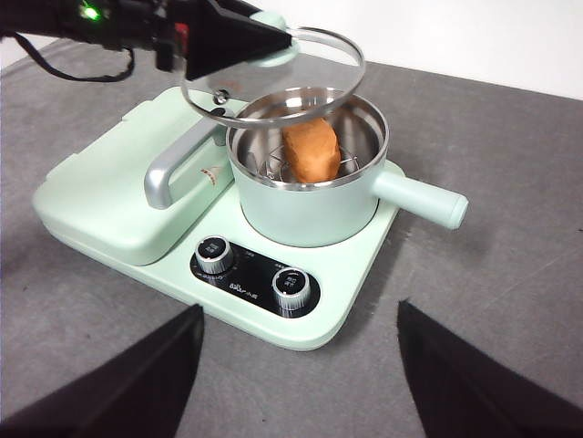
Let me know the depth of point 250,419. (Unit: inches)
14.0 in.

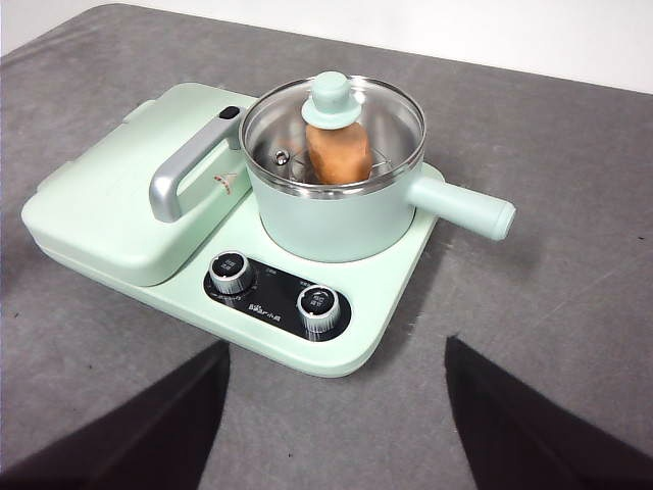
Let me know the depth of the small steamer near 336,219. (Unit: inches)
14.3 in.

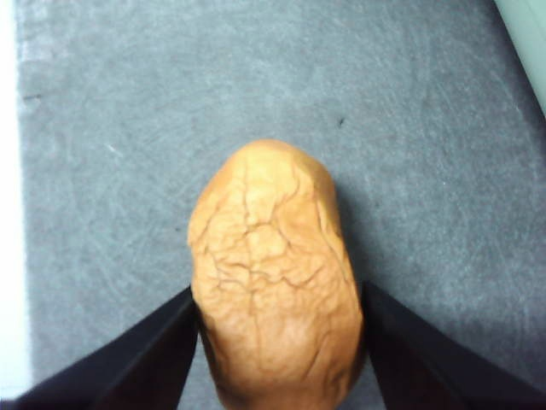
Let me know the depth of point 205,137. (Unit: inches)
6.7 in.

